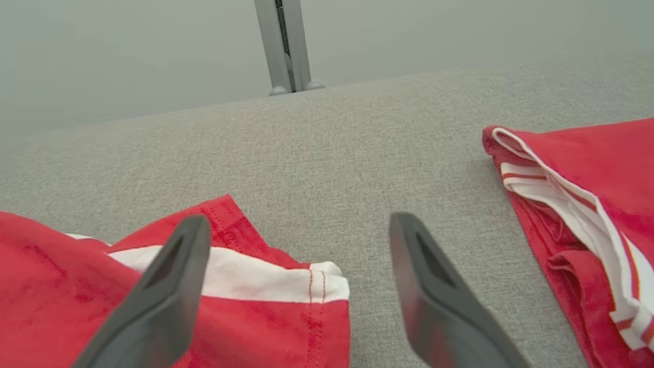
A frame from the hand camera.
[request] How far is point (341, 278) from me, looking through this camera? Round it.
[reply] 8 inches.
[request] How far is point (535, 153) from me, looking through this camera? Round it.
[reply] 11 inches.
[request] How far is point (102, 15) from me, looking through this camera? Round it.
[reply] 31 inches.
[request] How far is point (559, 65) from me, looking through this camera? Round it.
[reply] 18 inches.
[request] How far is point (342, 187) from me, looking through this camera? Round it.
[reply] 12 inches.
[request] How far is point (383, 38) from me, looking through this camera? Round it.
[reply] 33 inches.
